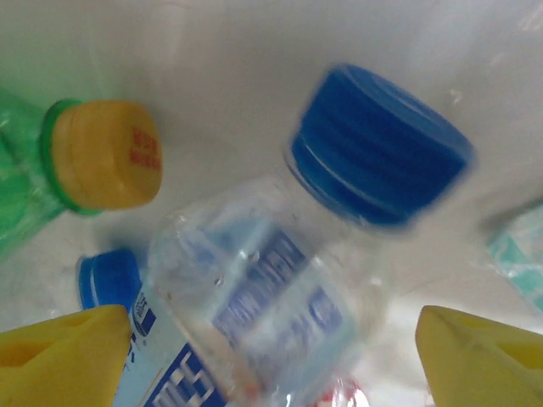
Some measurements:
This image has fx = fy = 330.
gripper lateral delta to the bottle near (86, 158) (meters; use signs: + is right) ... -0.05
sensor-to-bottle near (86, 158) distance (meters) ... 0.08
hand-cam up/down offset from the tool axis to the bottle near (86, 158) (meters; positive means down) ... -0.05
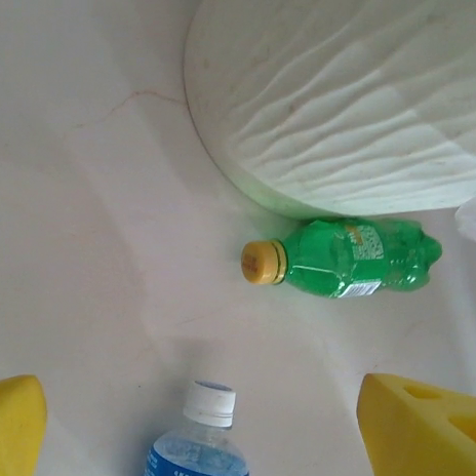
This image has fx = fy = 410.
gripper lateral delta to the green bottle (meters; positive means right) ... 0.10
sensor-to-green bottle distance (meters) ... 0.28
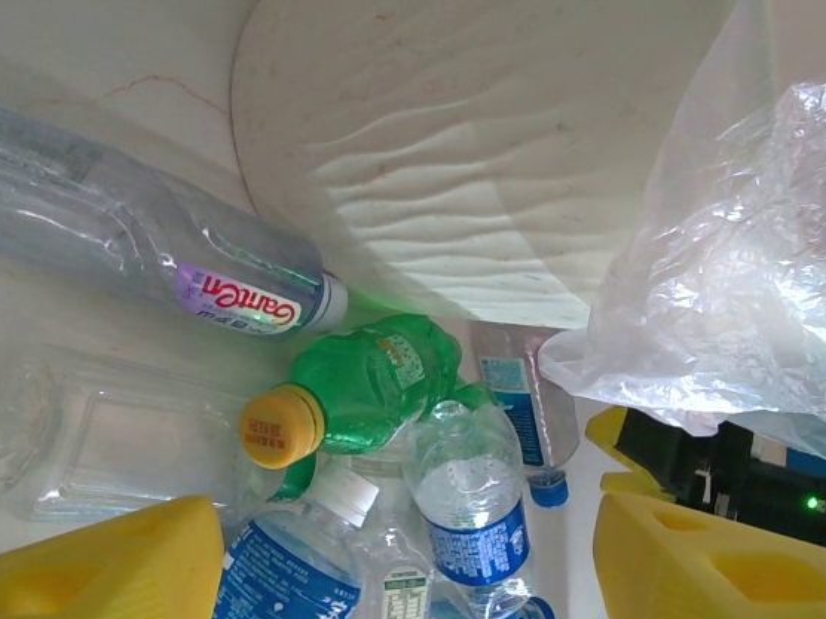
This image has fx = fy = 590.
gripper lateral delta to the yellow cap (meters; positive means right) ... -0.05
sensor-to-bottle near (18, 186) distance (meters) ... 0.20
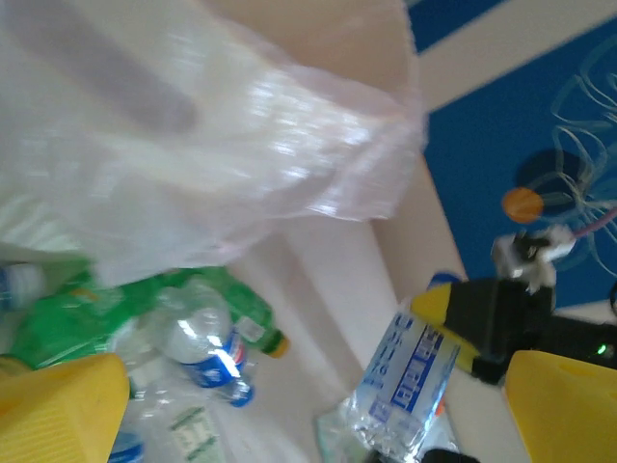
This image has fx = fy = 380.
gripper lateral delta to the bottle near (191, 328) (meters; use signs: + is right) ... -0.09
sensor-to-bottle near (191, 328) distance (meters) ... 0.29
